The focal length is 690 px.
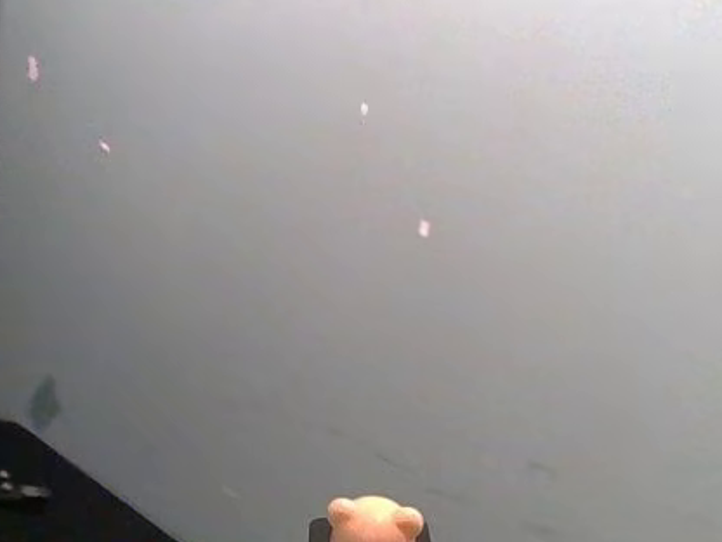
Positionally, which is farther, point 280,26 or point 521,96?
point 280,26

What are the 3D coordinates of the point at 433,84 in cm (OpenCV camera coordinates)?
(5.4, -14.0, 53.0)

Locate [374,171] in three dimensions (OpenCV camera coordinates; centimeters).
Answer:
(1.0, -7.9, 55.7)

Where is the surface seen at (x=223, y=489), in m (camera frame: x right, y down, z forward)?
(-0.133, 0.209, 0.638)

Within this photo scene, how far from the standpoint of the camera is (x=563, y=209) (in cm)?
46.7

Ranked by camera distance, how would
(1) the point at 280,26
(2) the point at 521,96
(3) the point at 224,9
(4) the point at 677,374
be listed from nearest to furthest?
1. (4) the point at 677,374
2. (2) the point at 521,96
3. (1) the point at 280,26
4. (3) the point at 224,9

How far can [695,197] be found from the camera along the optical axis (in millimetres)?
422

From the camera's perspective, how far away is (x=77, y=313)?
78.4 cm

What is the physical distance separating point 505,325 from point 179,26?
0.458 metres

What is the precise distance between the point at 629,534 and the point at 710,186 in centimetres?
22.1

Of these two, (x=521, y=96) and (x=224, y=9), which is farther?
(x=224, y=9)

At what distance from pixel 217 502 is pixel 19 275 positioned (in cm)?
43.0

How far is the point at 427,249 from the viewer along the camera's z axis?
52.5 cm

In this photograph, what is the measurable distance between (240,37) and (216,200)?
15.3cm

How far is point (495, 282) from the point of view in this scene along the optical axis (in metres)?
0.492

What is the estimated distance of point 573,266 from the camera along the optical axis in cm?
46.1

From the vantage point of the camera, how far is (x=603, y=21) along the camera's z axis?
459 millimetres

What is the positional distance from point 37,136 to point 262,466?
0.523m

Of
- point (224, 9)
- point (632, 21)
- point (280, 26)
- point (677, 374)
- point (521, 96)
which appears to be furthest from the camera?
point (224, 9)

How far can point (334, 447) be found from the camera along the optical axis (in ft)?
1.860

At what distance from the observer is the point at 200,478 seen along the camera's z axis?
0.656 meters

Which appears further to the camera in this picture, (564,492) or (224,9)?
(224,9)

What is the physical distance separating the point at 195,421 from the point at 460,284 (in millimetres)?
316
